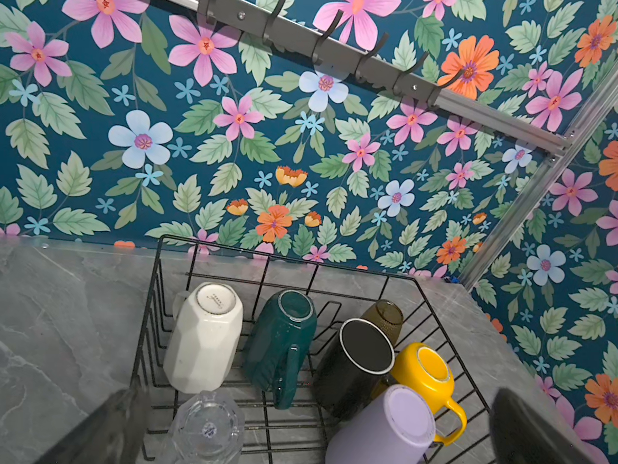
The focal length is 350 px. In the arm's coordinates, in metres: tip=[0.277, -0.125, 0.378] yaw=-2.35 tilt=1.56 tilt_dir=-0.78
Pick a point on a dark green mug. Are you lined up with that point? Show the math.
Dark green mug: at (282, 334)
Where the gripper would land, going straight down: below the image
Gap right in the image ~ 0.055 m
Gap up in the image ~ 0.261 m
Image right, in the arm's axes = (cos(yaw), sin(yaw)) = (cos(-2.35), sin(-2.35)) = (-0.703, -0.711)
Image up, in the arm's axes = (-sin(yaw), cos(yaw)) = (0.711, -0.703)
Move = gap right * image right + gap up * image up = 0.055 * (-0.703, -0.711) + 0.261 * (0.711, -0.703) = (0.147, -0.223) m
Target = tip + move = (0.277, -0.125) + (0.147, -0.223) = (0.424, -0.348) m
Length of the move = sqrt(0.147**2 + (-0.223)**2) = 0.267 m
Lined up (within 0.02 m)? 0.267 >= 0.02, so no
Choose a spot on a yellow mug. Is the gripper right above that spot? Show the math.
Yellow mug: at (419, 372)
Where the gripper would land, going straight down: below the image
Gap right in the image ~ 0.245 m
Gap up in the image ~ 0.262 m
Image right, in the arm's axes = (cos(yaw), sin(yaw)) = (cos(-2.35), sin(-2.35)) = (-0.703, -0.711)
Image up, in the arm's axes = (-sin(yaw), cos(yaw)) = (0.711, -0.703)
Move = gap right * image right + gap up * image up = 0.245 * (-0.703, -0.711) + 0.262 * (0.711, -0.703) = (0.014, -0.358) m
Target = tip + move = (0.277, -0.125) + (0.014, -0.358) = (0.291, -0.483) m
Length of the move = sqrt(0.014**2 + (-0.358)**2) = 0.358 m
Lined up (within 0.02 m)? 0.358 >= 0.02, so no
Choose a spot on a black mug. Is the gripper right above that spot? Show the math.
Black mug: at (356, 361)
Where the gripper would land, going straight down: below the image
Gap right in the image ~ 0.152 m
Gap up in the image ~ 0.250 m
Image right, in the arm's axes = (cos(yaw), sin(yaw)) = (cos(-2.35), sin(-2.35)) = (-0.703, -0.711)
Image up, in the arm's axes = (-sin(yaw), cos(yaw)) = (0.711, -0.703)
Move = gap right * image right + gap up * image up = 0.152 * (-0.703, -0.711) + 0.250 * (0.711, -0.703) = (0.071, -0.284) m
Target = tip + move = (0.277, -0.125) + (0.071, -0.284) = (0.348, -0.409) m
Length of the move = sqrt(0.071**2 + (-0.284)**2) = 0.293 m
Lined up (within 0.02 m)? 0.293 >= 0.02, so no
